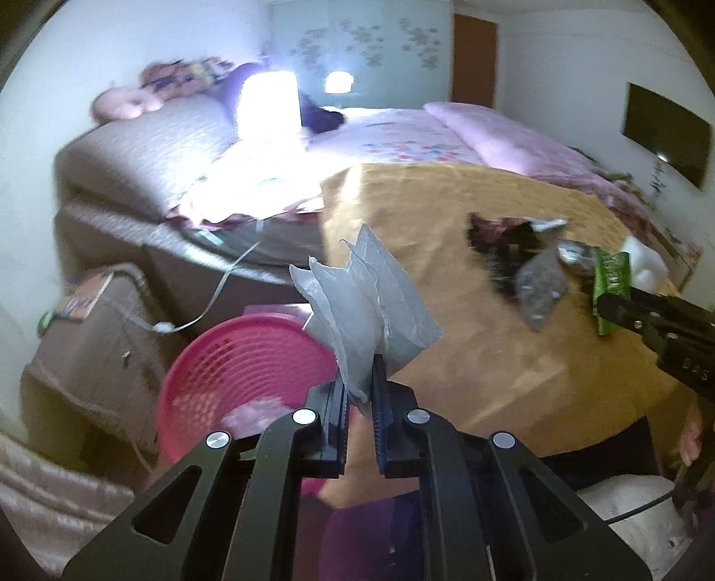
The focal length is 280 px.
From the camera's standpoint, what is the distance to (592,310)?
8.57 inches

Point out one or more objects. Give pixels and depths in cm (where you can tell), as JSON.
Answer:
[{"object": "crumpled white tissue", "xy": [364, 304], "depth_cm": 10.5}, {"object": "green packet", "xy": [610, 286]}, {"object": "grey blister tray", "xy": [541, 291], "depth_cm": 22.0}, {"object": "cardboard box", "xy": [90, 340]}, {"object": "pink mesh basket", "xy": [241, 362]}, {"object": "cable", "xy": [165, 328]}]

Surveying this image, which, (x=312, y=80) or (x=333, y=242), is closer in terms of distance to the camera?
(x=333, y=242)

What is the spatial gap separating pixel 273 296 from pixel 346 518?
62.5 centimetres

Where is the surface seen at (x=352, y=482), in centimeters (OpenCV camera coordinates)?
(-0.3, 12.3, 15.4)

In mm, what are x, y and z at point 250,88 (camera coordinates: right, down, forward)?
(-274, -539, 519)

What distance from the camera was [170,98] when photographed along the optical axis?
2.706 ft

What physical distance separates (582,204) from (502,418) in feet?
1.75

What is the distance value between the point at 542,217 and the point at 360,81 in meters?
3.48

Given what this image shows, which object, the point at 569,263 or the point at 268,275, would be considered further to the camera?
the point at 268,275

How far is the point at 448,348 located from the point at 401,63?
148.20 inches

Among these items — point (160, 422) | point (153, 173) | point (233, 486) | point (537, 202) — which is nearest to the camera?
point (233, 486)

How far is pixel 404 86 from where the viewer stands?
2.70 meters

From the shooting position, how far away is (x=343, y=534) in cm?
22.2

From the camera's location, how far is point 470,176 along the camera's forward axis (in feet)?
1.44

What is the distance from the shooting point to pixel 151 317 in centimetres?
68.8

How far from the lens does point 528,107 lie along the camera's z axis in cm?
242.7

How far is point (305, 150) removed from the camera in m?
1.00
